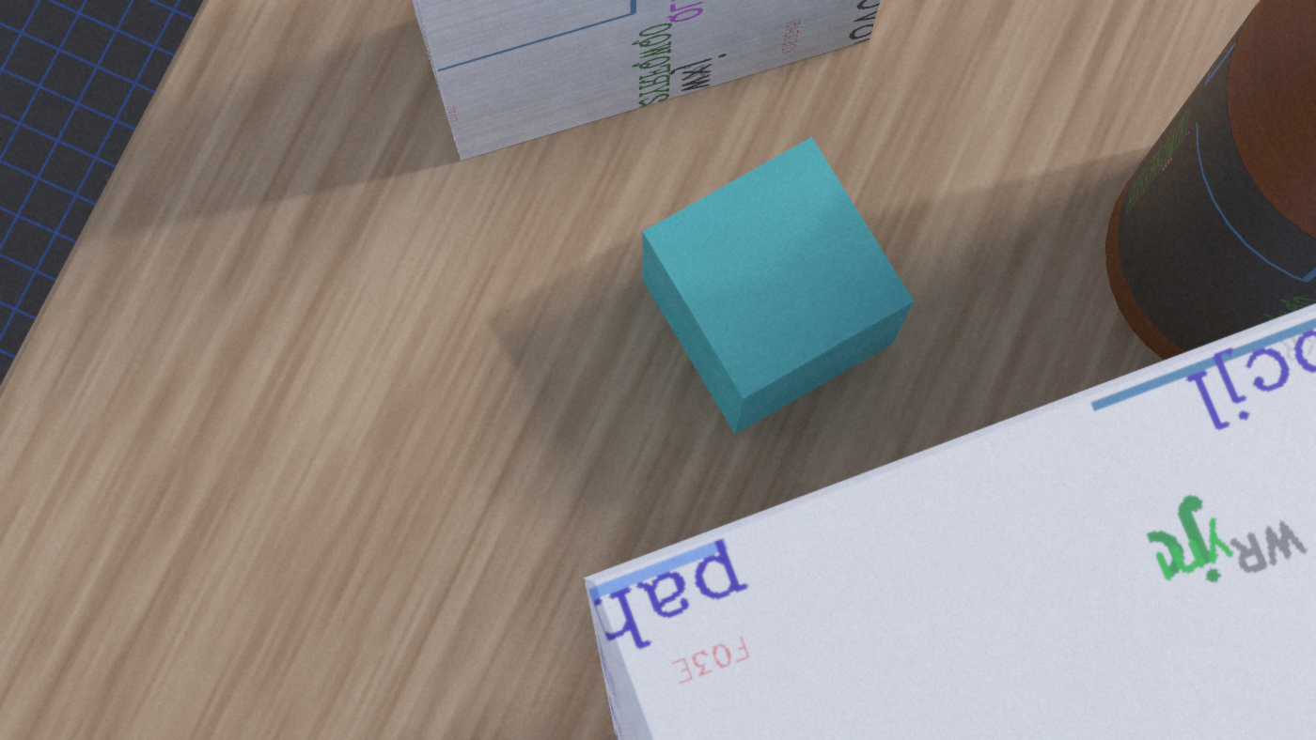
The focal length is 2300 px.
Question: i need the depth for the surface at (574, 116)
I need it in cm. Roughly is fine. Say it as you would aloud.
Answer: fifty-four centimetres

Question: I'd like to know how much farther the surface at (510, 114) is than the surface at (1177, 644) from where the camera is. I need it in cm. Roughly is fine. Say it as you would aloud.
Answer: thirty centimetres

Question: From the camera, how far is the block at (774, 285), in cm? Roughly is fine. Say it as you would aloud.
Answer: fifty centimetres

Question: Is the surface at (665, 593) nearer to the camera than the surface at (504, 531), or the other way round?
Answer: the surface at (665, 593)

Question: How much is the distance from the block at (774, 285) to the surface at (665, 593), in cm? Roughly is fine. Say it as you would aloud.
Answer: twenty-seven centimetres

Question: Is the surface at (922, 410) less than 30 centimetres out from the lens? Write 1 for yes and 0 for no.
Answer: 0

